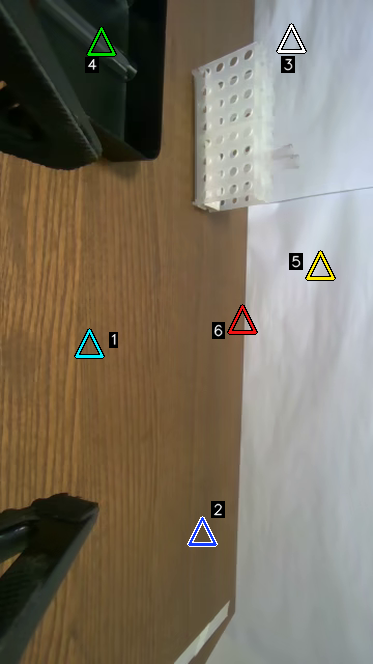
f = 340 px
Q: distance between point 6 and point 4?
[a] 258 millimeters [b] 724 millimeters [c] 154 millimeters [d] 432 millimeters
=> d
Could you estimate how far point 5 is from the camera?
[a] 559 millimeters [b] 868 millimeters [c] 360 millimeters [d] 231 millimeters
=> a
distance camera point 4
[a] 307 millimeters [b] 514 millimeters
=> a
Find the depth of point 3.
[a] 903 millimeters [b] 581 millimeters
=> b
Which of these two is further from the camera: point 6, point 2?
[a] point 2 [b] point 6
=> b
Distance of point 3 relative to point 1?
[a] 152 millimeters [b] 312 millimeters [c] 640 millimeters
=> c
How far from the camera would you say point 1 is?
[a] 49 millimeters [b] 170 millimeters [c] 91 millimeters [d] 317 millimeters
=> d
